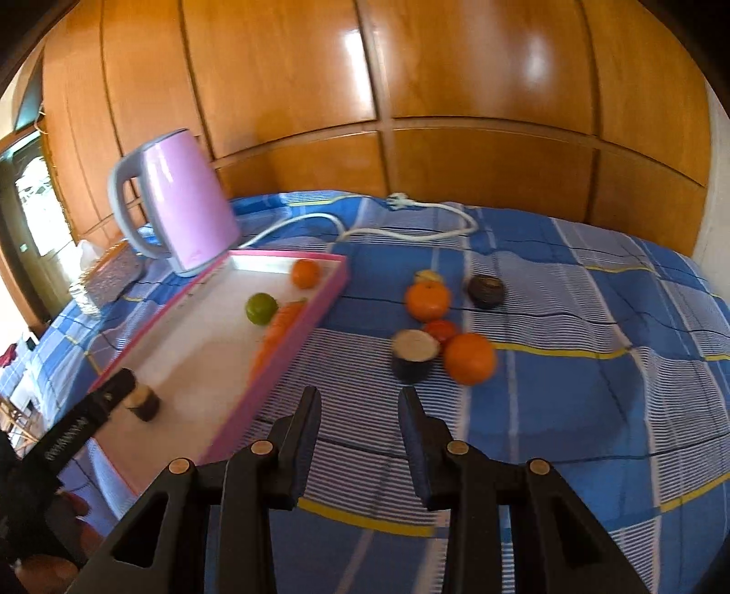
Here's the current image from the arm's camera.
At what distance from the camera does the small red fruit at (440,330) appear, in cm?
Around 21.5cm.

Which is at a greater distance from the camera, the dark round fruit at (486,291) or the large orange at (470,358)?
I'd go with the dark round fruit.

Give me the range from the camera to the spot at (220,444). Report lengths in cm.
Estimated at 15.7cm.

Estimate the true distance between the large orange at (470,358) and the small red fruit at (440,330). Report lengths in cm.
It comes to 4.2cm.

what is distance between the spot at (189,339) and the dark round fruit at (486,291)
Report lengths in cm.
31.6cm or so.

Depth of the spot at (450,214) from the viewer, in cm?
Roughly 39.4cm.

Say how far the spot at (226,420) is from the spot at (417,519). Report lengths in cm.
Straight line: 13.3cm.

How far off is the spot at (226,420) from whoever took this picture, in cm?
It's 16.1cm away.

